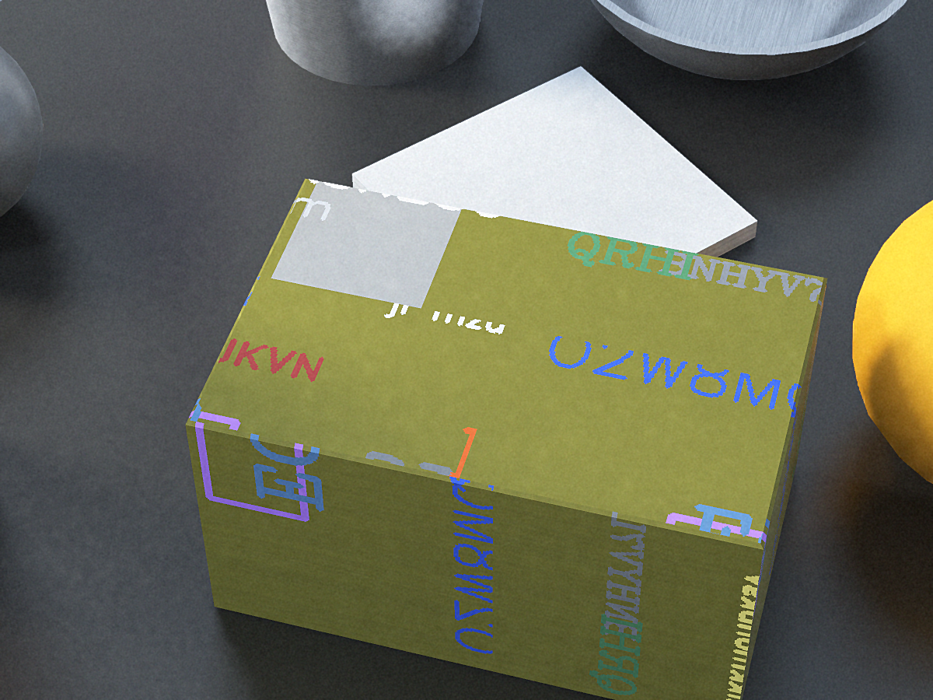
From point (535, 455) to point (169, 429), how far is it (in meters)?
0.127

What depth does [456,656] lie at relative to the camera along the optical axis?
18.97 inches

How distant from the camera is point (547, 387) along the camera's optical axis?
0.452 metres

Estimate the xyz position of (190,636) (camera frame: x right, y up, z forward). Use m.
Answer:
(-0.063, -0.065, 0.490)

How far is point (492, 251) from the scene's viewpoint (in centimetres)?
48.0

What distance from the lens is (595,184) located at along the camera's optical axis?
0.582 metres

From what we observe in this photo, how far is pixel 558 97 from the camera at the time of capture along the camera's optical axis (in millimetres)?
606

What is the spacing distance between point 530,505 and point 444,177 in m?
0.170

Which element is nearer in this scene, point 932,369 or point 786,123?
point 932,369

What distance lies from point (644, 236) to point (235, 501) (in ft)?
0.514

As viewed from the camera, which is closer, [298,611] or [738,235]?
[298,611]

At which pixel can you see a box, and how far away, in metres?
(506,444), 0.442 metres

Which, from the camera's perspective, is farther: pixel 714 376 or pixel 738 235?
pixel 738 235

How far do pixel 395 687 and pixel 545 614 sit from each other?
4.3 cm

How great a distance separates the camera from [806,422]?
53.2 cm

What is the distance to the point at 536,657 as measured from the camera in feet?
1.553

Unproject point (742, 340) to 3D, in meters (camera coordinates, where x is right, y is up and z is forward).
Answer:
(0.059, 0.002, 0.461)

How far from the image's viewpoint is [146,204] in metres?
0.587
